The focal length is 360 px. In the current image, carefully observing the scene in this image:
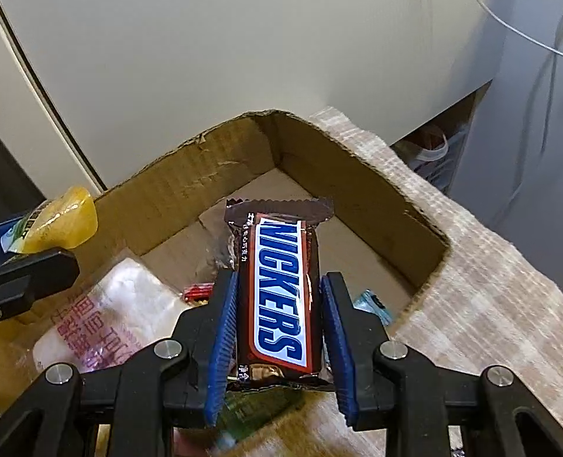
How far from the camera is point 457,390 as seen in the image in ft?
0.230

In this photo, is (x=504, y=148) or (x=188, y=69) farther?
(x=504, y=148)

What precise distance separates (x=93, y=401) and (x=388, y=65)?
40.0cm

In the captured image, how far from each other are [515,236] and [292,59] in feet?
2.231

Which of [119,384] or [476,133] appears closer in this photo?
[119,384]

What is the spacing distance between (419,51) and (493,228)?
544 millimetres

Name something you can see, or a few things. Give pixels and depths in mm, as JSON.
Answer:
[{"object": "brown cardboard box", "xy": [332, 166], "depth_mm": 230}]

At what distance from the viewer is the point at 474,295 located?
21.1cm

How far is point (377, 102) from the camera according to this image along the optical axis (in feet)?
1.292

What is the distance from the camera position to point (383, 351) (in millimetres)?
80

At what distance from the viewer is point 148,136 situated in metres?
0.258

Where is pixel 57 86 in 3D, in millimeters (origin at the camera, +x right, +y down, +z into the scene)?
(-145, -88, 186)

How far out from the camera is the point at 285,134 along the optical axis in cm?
25.4

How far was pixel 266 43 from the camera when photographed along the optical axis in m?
0.259

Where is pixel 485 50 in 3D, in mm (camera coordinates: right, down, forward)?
(329, -274, 455)

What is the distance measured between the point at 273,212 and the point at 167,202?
0.134 m

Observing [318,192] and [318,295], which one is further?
[318,192]

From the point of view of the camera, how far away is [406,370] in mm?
74
